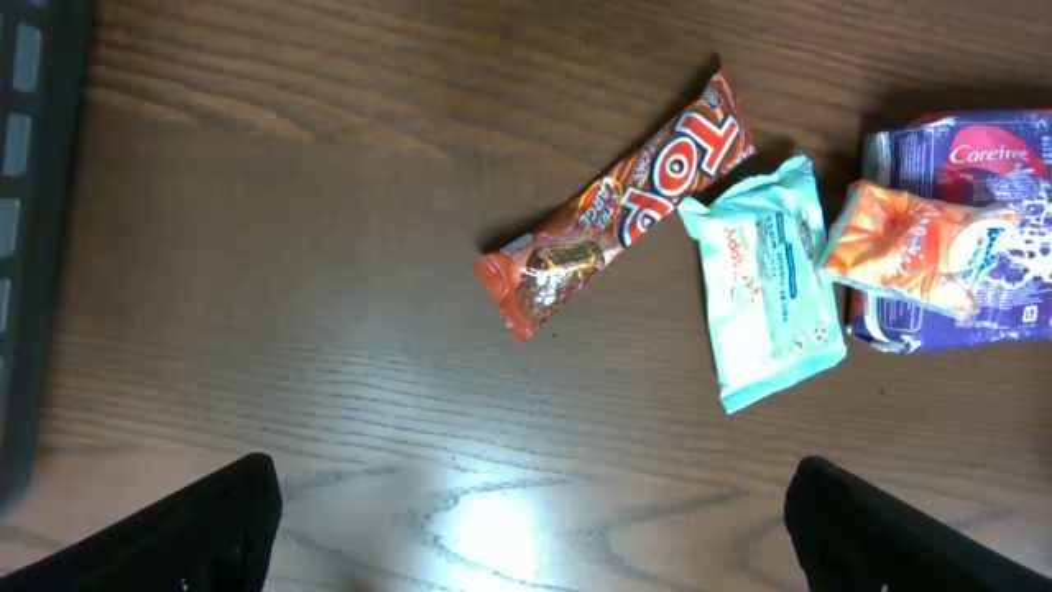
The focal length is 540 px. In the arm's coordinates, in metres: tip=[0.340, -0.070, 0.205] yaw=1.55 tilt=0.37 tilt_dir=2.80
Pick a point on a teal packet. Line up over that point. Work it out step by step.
Teal packet: at (776, 334)
Where the gripper would land: (482, 314)
Offset right in the picture ≈ 0.160 m
Offset up in the picture ≈ -0.008 m
Picture right, in the arm's axes = (cos(yaw), sin(yaw)) = (cos(1.55), sin(1.55)) = (0.021, 1.000)
Picture up, in the arm's axes = (-sin(yaw), cos(yaw)) = (-1.000, 0.021)
Move = offset right · picture right + offset up · picture up = 0.160 · (0.021, 1.000) + (-0.008) · (-1.000, 0.021) = (0.011, 0.160) m
Goal = tip + move = (0.340, -0.070) + (0.011, 0.160) = (0.351, 0.090) m
Distance to move = √(0.011² + 0.160²) = 0.160 m
Lined up to begin with (within 0.02 m)? 0.160 ≥ 0.02, so no
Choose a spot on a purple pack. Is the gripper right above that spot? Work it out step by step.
Purple pack: at (970, 157)
Where the gripper would land: (482, 314)
Offset right in the picture ≈ 0.239 m
Offset up in the picture ≈ 0.087 m
Picture right, in the arm's axes = (cos(yaw), sin(yaw)) = (cos(1.55), sin(1.55)) = (0.021, 1.000)
Picture up, in the arm's axes = (-sin(yaw), cos(yaw)) = (-1.000, 0.021)
Move = offset right · picture right + offset up · picture up = 0.239 · (0.021, 1.000) + 0.087 · (-1.000, 0.021) = (-0.082, 0.241) m
Goal = tip + move = (0.340, -0.070) + (-0.082, 0.241) = (0.258, 0.171) m
Distance to move = √((-0.082)² + 0.241²) = 0.255 m
Lined up (within 0.02 m)? 0.255 ≥ 0.02, so no
